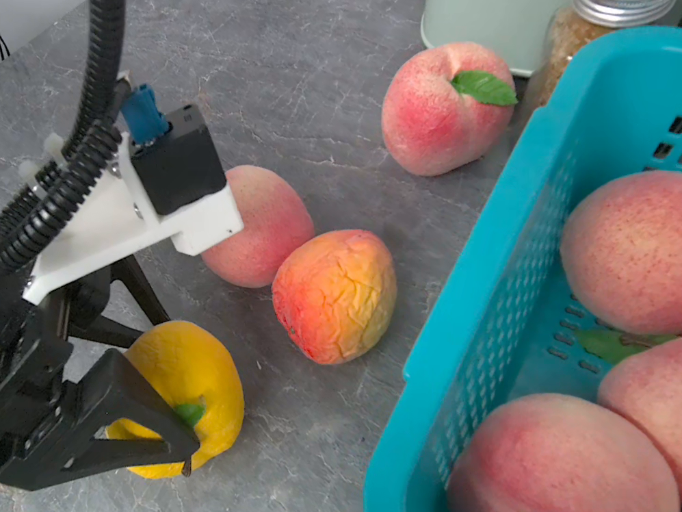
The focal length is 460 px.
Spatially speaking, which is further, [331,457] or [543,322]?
[543,322]

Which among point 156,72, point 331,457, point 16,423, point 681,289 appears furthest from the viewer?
point 156,72

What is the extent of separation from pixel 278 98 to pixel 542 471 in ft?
1.101

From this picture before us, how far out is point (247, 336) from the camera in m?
0.300

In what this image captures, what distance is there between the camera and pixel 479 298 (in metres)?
0.192

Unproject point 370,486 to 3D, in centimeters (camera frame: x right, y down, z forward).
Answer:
(0.9, 7.3, 15.7)

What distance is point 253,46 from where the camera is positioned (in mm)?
456

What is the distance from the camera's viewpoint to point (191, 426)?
0.209 m

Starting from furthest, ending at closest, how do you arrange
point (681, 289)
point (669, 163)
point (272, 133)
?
point (272, 133)
point (669, 163)
point (681, 289)

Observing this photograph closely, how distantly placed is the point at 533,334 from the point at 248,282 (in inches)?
6.61

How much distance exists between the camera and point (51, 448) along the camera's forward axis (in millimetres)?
154

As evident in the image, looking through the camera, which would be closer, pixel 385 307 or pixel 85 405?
pixel 85 405

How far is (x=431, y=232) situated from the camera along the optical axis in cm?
33.5

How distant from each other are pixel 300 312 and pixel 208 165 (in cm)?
10.0

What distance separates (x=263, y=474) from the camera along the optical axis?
0.256 meters

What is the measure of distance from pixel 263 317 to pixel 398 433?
0.524 ft

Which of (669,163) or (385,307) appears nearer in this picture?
(385,307)

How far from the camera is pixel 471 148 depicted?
1.050 feet

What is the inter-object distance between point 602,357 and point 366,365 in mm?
123

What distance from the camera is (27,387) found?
14.8 cm

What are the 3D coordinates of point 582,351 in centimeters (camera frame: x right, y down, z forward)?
(12.8, 5.1, 28.5)

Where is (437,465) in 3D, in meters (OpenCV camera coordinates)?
(0.037, 0.080, 0.194)

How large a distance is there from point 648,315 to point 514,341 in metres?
0.055
